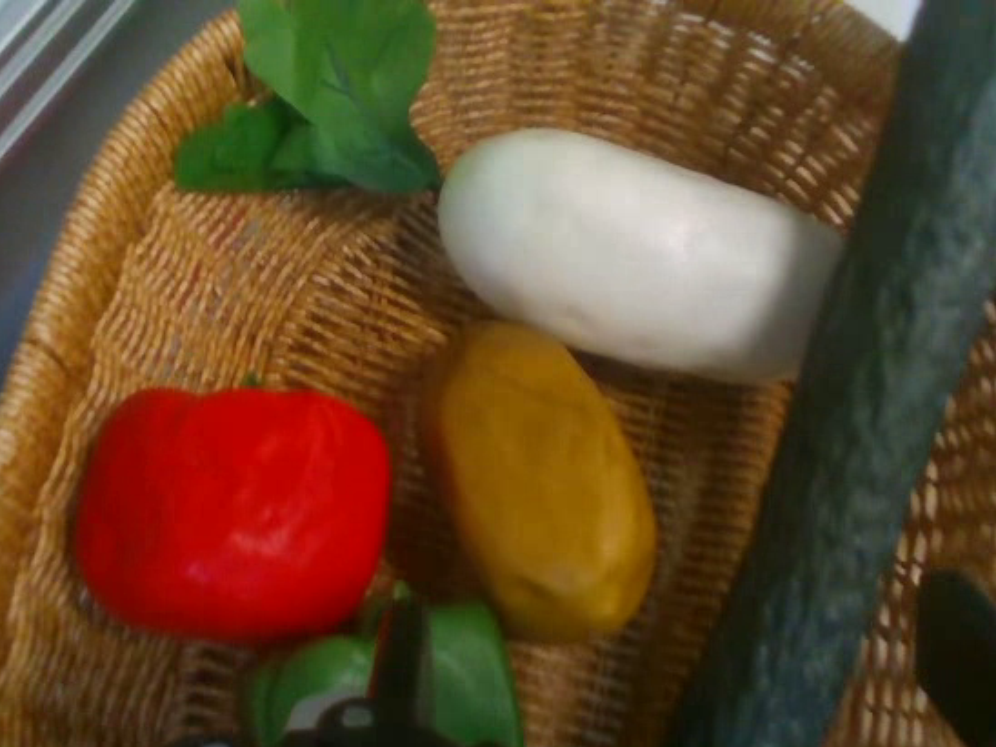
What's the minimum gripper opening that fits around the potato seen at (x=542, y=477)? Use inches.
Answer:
Around 1.9 inches, I'd say.
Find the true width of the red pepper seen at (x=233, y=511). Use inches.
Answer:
That'd be about 3.0 inches.
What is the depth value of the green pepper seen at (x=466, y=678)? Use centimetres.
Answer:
26.7 centimetres or so.
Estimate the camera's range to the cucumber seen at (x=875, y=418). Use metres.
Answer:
Estimated at 0.267 metres.
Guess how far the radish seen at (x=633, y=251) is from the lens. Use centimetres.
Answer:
The radish seen at (x=633, y=251) sits about 30.3 centimetres away.
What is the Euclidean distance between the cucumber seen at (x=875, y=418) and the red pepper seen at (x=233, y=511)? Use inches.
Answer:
It comes to 6.1 inches.
